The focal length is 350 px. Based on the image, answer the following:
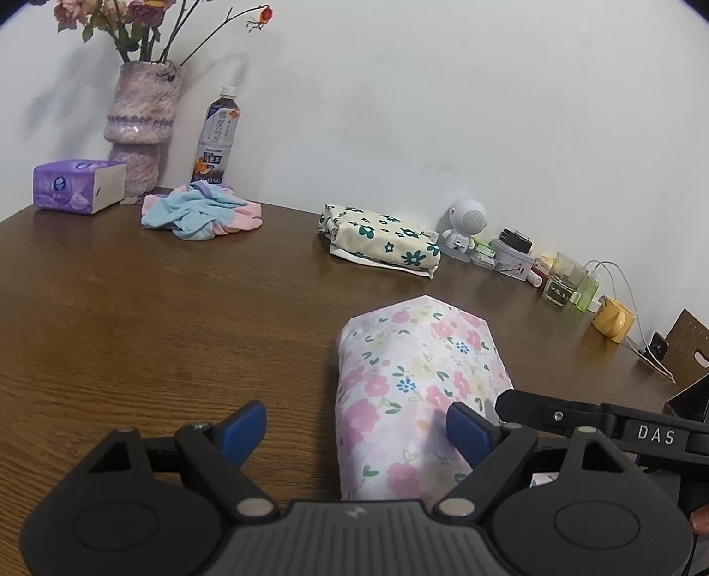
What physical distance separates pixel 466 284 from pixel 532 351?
0.621 feet

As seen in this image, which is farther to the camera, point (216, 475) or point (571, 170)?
point (571, 170)

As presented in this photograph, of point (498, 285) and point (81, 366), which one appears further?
point (498, 285)

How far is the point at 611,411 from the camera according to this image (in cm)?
11.6

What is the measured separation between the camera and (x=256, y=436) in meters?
0.12

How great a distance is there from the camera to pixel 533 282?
759 mm

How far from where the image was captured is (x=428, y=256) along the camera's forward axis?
0.51 metres

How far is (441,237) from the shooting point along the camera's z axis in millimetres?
765

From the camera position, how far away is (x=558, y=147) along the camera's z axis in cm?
70.4

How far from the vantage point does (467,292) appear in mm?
535

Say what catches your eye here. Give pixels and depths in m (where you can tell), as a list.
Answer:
- purple tissue box [78,186]: 0.353 m
- brown wooden table [126,324]: 0.226 m
- folded pink floral garment [412,389]: 0.167 m
- drink bottle [216,135]: 0.530 m
- yellow cup [614,317]: 0.604 m
- glass [563,283]

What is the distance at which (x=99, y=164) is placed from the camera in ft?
1.20

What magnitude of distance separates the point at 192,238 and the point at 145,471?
0.38m

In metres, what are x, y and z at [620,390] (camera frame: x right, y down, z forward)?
(0.418, 0.147, 0.399)

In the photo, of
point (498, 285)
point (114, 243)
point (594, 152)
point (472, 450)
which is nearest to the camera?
point (472, 450)

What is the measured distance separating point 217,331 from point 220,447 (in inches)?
7.10

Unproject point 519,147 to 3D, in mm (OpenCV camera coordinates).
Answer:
(385, -342, 698)

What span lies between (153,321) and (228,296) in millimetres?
83
